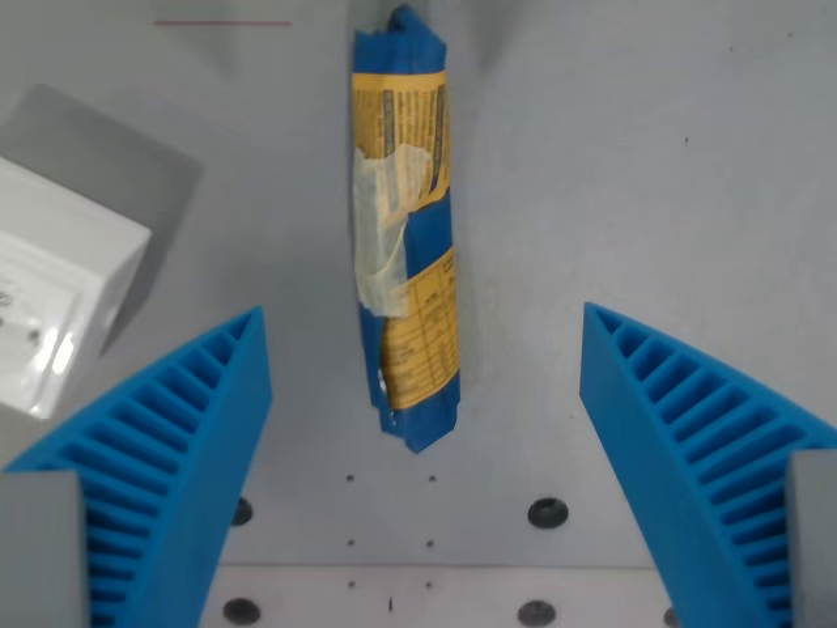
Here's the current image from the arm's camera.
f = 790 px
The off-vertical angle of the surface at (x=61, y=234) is 2 degrees.
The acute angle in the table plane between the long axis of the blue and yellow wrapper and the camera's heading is 3 degrees.
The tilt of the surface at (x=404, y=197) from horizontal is 30 degrees.
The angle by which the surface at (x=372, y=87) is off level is 52 degrees.
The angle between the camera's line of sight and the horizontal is 64 degrees.
